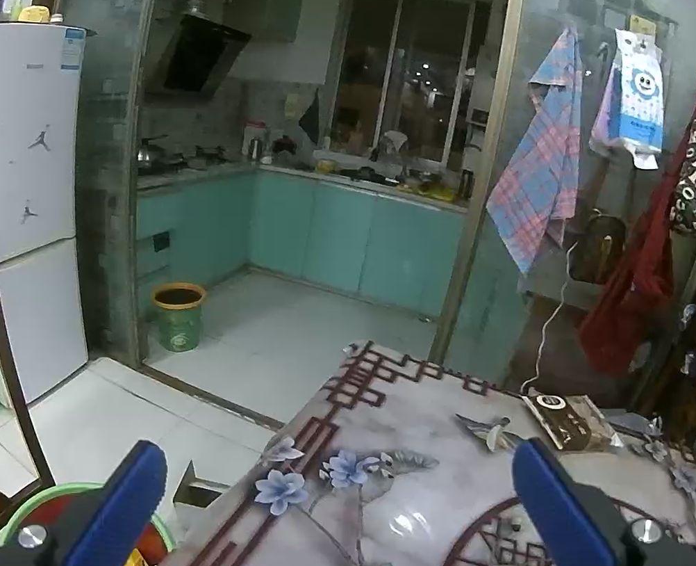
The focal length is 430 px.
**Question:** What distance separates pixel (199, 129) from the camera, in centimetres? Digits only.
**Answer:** 277.7

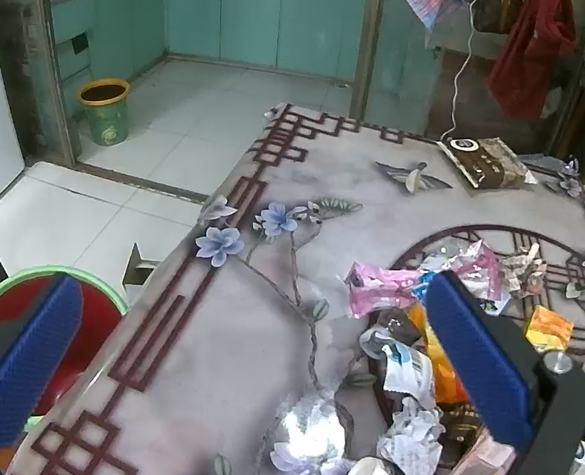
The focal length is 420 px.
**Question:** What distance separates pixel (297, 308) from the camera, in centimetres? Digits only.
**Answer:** 46.2

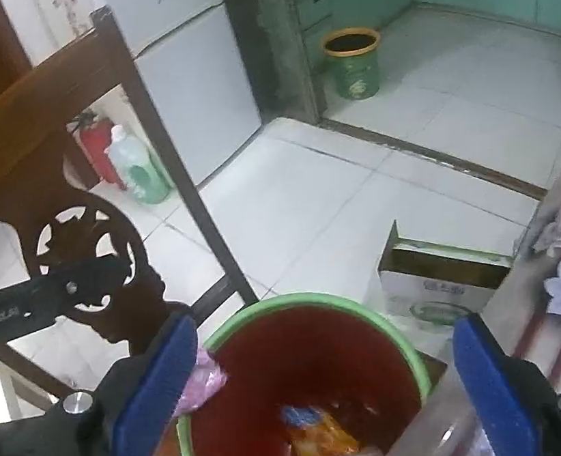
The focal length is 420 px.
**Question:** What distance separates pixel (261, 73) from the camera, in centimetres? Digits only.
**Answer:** 175.0

